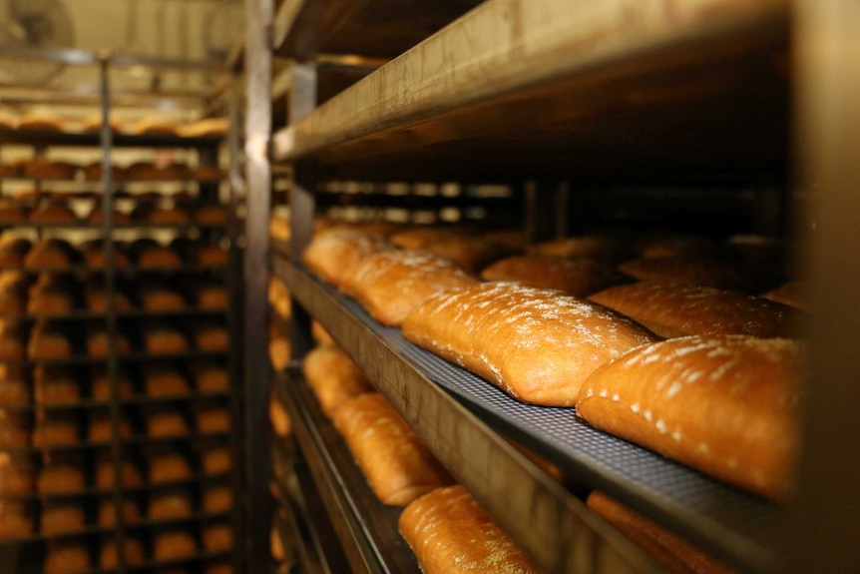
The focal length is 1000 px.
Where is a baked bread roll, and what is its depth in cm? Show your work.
Position in the image: (523, 338)
Edge pixels: (405, 322), (652, 340)
Apparent size = sqrt((652 - 405)^2 + (340 - 322)^2) = 248 px
Physical size ≈ 14.0 cm
Depth = focal length * physical size / apparent size = 1000 * 14.0 / 248 = 56.5 cm
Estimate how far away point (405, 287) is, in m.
0.75
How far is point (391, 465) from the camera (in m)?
0.72
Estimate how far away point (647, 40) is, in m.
0.34
